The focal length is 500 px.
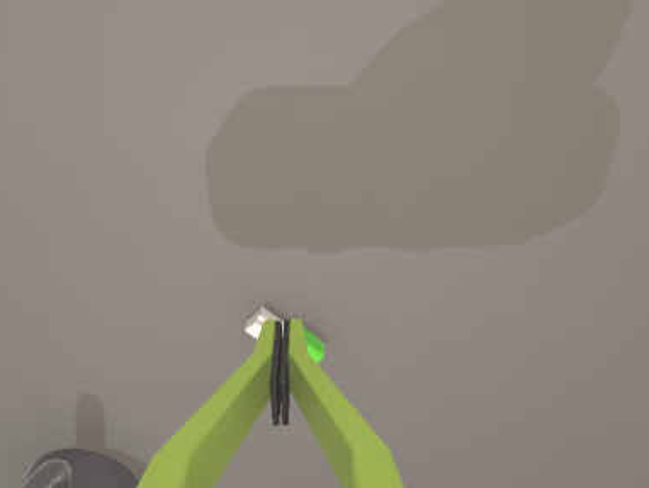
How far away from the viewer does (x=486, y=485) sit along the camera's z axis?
0.930ft

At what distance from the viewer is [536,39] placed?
0.18m

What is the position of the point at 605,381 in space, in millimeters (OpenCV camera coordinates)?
(144, 71, 252)

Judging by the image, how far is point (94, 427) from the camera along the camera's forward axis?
0.854 feet

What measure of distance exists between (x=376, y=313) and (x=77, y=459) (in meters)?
0.18

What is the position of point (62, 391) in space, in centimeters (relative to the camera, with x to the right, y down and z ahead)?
(-13.4, 7.6, 25.0)

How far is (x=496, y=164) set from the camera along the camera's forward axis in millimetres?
203

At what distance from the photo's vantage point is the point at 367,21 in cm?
18.1

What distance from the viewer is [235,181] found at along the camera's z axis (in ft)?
0.67

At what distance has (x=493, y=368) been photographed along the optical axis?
0.810ft

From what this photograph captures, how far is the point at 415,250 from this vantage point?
0.22 metres

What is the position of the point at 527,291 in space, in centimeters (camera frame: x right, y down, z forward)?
(9.3, 2.2, 22.8)

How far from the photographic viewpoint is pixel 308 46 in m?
0.18
